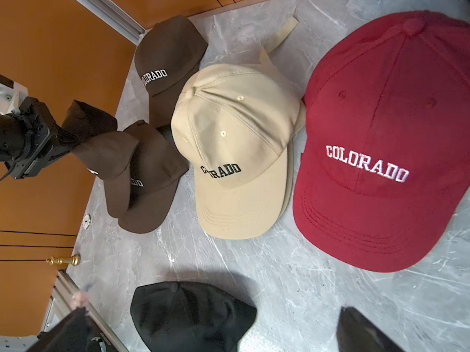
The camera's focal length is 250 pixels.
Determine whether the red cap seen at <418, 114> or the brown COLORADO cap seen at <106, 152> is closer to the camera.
I'd say the red cap.
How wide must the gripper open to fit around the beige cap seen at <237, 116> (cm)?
About 18.3 centimetres, judging by the image.
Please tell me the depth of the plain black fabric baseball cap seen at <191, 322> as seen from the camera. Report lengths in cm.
Approximately 35.4 centimetres.
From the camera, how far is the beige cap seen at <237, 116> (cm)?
34.2 centimetres from the camera.
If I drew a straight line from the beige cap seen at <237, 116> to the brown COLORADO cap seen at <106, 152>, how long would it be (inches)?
Roughly 9.0 inches.
